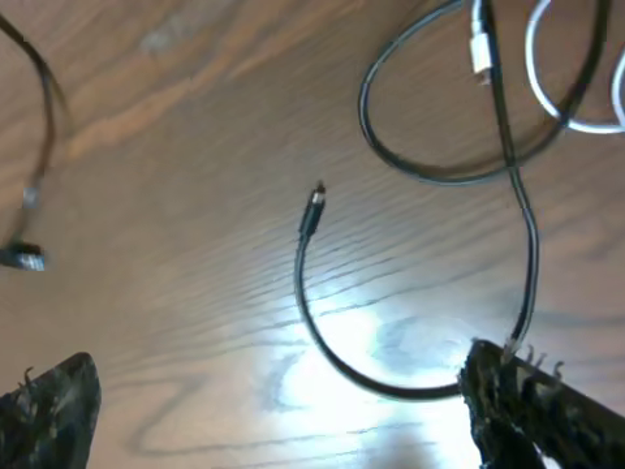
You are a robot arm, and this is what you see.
Which is further into the scene, the surface at (203, 434) or the surface at (305, 163)?
The surface at (203, 434).
Does the surface at (383, 400) lie beyond 70 cm of the camera?
No.
Tell me the distance from the camera to the surface at (304, 196). Give it in centimetres.
26.7 cm.
